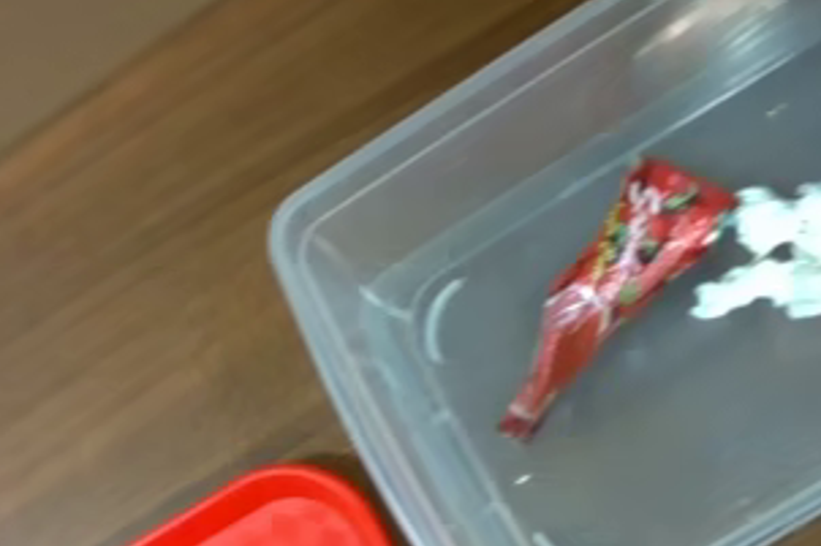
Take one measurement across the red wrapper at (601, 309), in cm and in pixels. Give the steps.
True size: about 13.3 cm
Endpoints: (515, 436), (693, 176)
Size in pixels = sqrt((693 - 515)^2 + (436 - 176)^2) = 315 px
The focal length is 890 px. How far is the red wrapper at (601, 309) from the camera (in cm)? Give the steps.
Distance from the camera = focal length * true size / size in pixels = 890 * 13.3 / 315 = 37.6 cm
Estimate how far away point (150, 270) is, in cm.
44.1
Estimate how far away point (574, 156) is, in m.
0.396
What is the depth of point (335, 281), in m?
0.348
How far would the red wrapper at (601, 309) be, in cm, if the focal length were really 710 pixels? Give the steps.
Distance from the camera = focal length * true size / size in pixels = 710 * 13.3 / 315 = 30.0 cm
